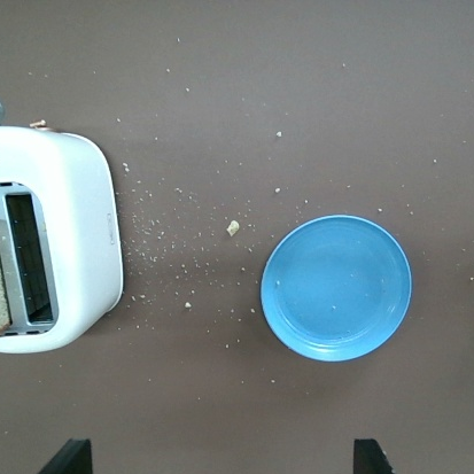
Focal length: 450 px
Work out how far left or right the toaster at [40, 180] is from the claw. Measure in cm. Use a full sentence. -> The side-to-side move that centers the gripper on the toaster is 18.7 cm left.
Which one, up or down in the camera frame, makes the tool point straight at the toaster? Use a full sentence. -> To line up on the toaster, the camera view shows the gripper should go up.
how much further does the gripper need to advance to be level with the toaster
Measure in cm. Use a full sentence. -> Measured along the approach axis, the fingertips are short of the toaster by 25.8 cm.
